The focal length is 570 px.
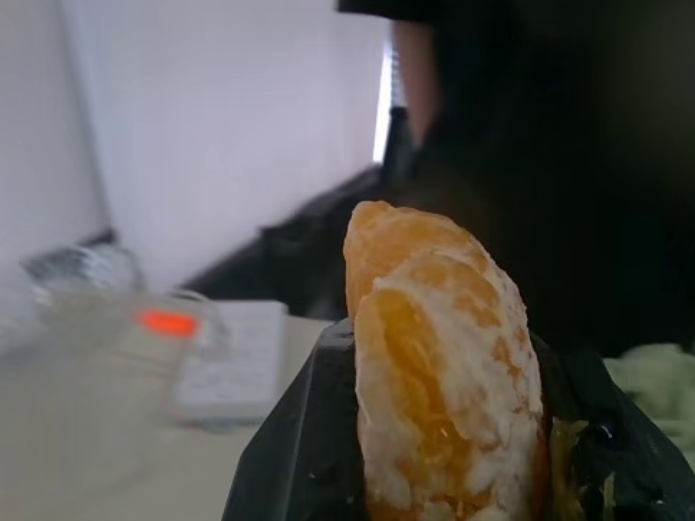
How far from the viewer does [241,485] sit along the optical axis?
0.197 ft

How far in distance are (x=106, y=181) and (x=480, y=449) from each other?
0.997 metres

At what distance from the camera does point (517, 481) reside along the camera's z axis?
0.199 feet

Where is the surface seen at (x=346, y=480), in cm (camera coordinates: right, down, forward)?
(0.0, 2.2, 5.6)

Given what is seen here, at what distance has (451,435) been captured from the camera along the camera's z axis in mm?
58

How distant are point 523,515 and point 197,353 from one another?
20.55 inches

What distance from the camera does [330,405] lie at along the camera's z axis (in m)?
0.066

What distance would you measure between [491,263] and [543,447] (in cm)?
2.5

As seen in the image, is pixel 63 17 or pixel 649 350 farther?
pixel 63 17

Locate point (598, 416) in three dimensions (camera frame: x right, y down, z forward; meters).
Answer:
(0.029, 0.018, 0.063)

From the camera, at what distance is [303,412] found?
6.7cm

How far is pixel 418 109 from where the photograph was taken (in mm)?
660

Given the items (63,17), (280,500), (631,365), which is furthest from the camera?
(63,17)

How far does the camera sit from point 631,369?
49.8 cm

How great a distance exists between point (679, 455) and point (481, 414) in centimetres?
2.4

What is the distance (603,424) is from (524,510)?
0.013 metres

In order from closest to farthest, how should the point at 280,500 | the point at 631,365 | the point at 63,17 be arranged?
1. the point at 280,500
2. the point at 631,365
3. the point at 63,17

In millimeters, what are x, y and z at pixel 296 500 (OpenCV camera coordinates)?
(-5, 24, 55)

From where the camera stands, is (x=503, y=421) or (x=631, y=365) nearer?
(x=503, y=421)

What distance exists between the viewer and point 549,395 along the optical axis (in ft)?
0.226

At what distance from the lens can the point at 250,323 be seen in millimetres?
592

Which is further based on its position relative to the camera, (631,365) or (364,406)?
(631,365)
